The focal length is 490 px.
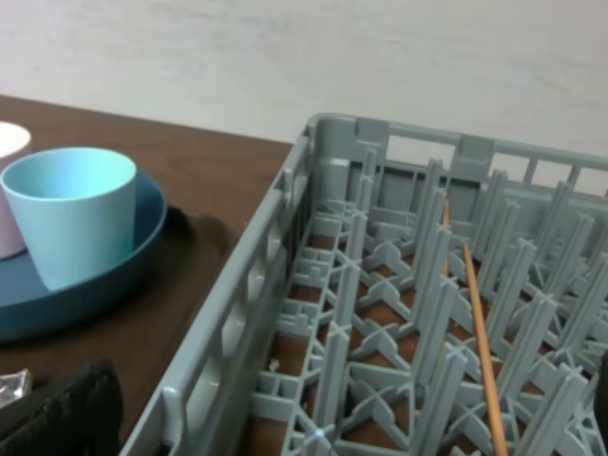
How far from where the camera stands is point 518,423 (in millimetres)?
277

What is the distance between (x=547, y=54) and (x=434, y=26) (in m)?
0.13

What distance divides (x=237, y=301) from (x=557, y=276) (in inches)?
10.97

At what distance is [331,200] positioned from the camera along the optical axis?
0.46 meters

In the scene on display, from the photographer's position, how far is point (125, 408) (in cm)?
28.0

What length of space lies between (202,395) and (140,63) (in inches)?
20.07

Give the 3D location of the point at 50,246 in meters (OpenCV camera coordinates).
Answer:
(-0.153, 0.011, 0.311)

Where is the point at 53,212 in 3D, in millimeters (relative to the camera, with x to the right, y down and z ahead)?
(-143, -9, 293)

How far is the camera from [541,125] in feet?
1.78

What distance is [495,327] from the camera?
0.33 m

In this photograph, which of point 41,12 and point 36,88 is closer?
point 41,12

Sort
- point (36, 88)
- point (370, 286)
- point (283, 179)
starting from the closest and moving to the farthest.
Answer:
point (283, 179) → point (370, 286) → point (36, 88)

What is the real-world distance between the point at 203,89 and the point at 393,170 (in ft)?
0.95

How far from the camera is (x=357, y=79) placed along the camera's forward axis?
1.848 feet

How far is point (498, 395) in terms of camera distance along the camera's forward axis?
283 mm

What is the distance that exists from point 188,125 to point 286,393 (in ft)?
1.46

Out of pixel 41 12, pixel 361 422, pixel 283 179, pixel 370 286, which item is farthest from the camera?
pixel 41 12

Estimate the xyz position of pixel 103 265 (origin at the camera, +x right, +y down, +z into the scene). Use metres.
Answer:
(-0.129, 0.024, 0.329)

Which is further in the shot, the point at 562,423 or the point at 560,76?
the point at 560,76

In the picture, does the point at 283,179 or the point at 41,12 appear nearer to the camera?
the point at 283,179

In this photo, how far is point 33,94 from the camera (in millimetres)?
663

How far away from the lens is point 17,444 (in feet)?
0.24

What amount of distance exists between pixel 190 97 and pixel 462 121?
335mm
